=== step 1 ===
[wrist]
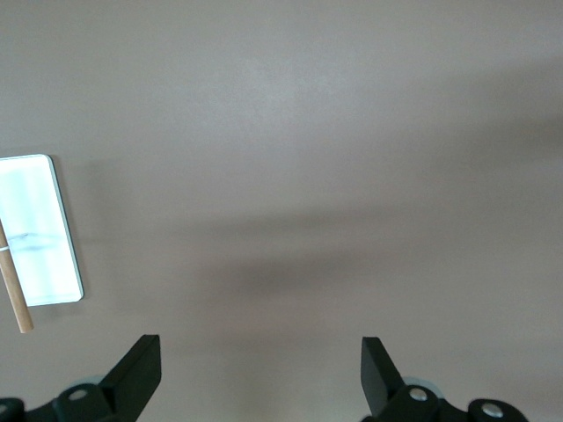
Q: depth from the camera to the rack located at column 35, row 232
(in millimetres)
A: 529 millimeters.
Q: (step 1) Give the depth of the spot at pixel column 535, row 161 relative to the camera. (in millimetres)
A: 512 millimeters.
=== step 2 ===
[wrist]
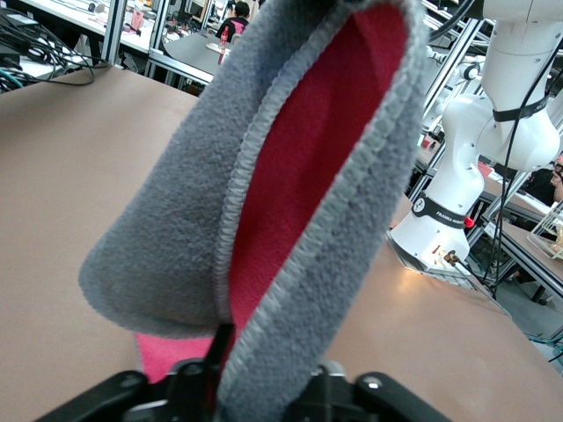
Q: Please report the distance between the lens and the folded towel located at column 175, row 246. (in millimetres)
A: 123 millimeters.
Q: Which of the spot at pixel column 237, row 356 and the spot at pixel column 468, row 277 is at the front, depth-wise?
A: The spot at pixel column 237, row 356.
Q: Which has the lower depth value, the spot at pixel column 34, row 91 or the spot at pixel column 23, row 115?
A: The spot at pixel column 23, row 115.
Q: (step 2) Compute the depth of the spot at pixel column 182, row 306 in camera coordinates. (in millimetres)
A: 135 millimeters.
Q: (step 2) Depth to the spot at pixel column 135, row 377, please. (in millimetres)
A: 110 millimeters.
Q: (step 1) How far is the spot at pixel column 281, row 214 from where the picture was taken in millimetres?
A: 529 millimeters.
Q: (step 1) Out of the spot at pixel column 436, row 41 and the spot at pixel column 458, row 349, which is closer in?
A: The spot at pixel column 436, row 41.
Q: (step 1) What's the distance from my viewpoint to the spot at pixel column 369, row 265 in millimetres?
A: 546 millimeters.
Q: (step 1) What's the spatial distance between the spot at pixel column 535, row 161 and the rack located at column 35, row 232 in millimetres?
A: 778 millimeters.
